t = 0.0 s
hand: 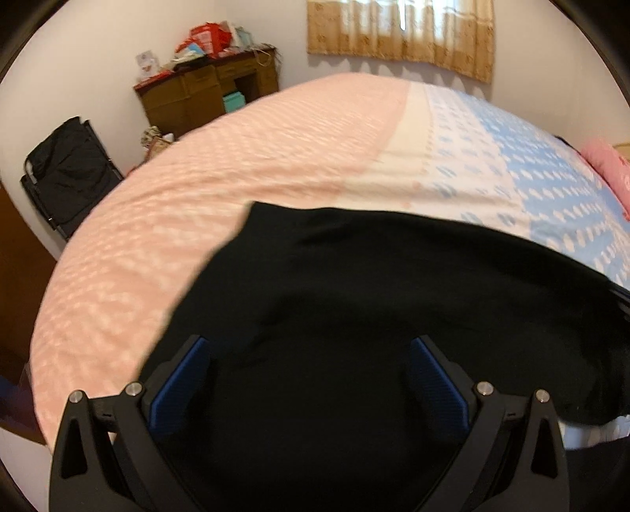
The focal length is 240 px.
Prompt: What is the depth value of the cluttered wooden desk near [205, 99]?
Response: 48.0 inches

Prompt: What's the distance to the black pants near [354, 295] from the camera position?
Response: 5.6 inches

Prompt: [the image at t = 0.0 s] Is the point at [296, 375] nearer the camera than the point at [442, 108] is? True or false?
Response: true

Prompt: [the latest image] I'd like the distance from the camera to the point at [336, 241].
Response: 6.8 inches

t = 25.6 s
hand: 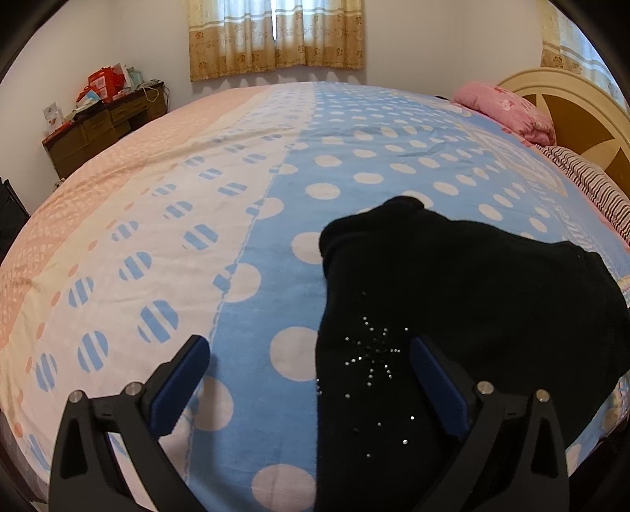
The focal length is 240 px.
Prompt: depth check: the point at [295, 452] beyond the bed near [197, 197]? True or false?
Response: false

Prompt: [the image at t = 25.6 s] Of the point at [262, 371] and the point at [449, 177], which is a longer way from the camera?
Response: the point at [449, 177]

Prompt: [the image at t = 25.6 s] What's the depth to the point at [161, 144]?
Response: 14.3 inches

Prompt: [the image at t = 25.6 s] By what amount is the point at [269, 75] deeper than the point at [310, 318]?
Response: 58.4 inches

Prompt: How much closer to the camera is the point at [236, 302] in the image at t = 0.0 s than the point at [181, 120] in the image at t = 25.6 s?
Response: 15.0 inches

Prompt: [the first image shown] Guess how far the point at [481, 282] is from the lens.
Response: 5.5 inches

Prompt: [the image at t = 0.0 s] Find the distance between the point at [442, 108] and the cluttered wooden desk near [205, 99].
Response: 57.3 inches

